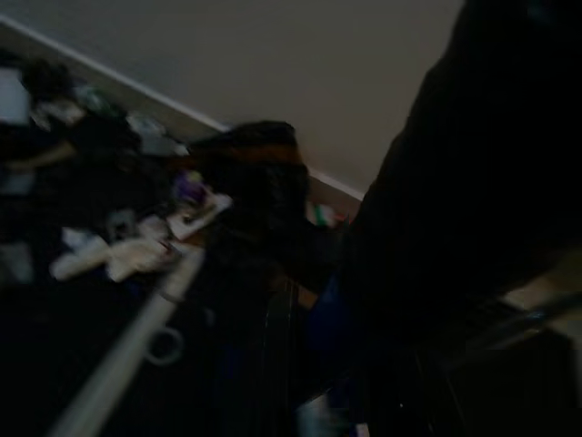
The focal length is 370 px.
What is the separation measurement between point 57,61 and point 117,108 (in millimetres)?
113

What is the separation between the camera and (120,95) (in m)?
0.55

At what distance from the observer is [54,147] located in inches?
19.31

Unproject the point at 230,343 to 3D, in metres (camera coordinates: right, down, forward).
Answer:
(-0.073, 0.137, 0.416)

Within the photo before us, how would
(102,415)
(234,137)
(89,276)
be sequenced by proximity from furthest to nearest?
(234,137) > (89,276) > (102,415)

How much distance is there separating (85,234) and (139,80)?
0.24 metres

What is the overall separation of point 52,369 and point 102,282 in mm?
95

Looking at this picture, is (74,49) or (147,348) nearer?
(147,348)

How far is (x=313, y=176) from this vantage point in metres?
0.53

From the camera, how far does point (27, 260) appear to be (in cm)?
39.8

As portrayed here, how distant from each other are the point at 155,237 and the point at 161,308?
0.284ft

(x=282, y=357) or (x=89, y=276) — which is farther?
(x=89, y=276)

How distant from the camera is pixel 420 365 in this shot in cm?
6.5

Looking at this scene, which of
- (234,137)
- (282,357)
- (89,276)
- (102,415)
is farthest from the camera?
(234,137)

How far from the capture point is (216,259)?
0.46 m

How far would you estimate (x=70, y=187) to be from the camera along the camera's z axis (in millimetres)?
464

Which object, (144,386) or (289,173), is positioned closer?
(144,386)

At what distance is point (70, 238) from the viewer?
425mm

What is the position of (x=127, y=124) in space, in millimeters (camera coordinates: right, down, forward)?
(-252, -148, 548)

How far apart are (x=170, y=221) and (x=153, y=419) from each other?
0.22 meters

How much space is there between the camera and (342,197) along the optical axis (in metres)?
0.54

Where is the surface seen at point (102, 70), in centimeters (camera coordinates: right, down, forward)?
(-28.3, -22.4, 53.0)

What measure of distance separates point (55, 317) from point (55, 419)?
0.10m
